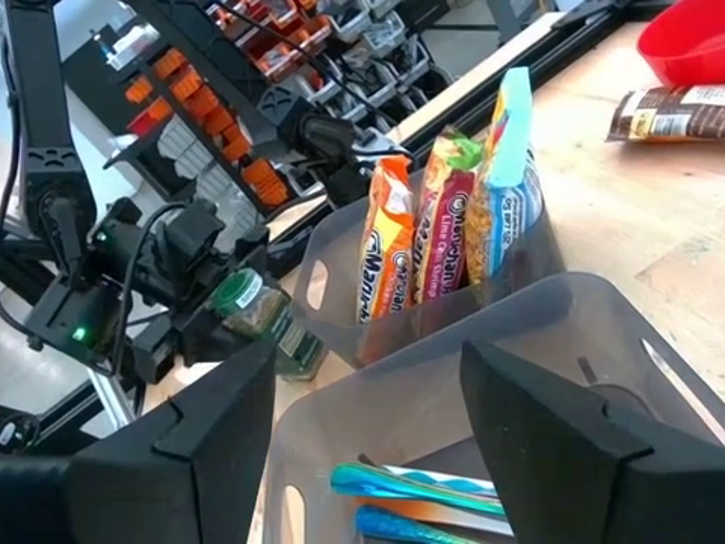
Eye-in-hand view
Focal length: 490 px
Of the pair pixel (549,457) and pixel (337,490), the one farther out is pixel (337,490).
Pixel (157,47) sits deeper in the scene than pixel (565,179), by 179.4 centimetres.
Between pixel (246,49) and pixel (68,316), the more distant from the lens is pixel (246,49).
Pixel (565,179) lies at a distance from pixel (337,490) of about 32.0 centimetres.
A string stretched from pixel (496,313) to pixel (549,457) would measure 19.4 centimetres.
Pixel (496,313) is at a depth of 26.5 centimetres.
